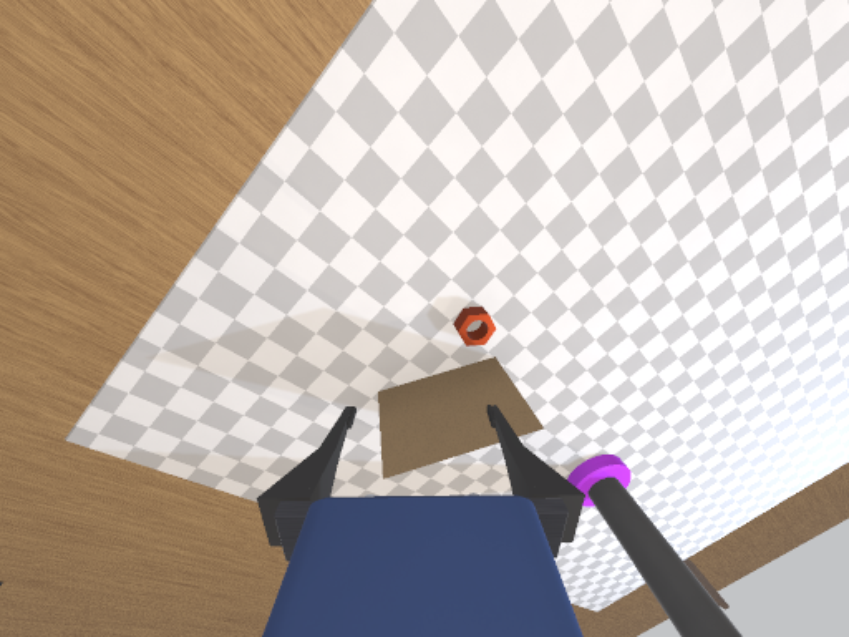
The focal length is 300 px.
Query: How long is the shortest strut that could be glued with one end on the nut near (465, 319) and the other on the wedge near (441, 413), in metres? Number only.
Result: 0.031
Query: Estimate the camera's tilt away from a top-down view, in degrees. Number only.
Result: 29
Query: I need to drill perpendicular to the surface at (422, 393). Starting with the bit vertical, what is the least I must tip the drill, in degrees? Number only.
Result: 90
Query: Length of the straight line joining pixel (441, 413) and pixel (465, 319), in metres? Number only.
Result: 0.085
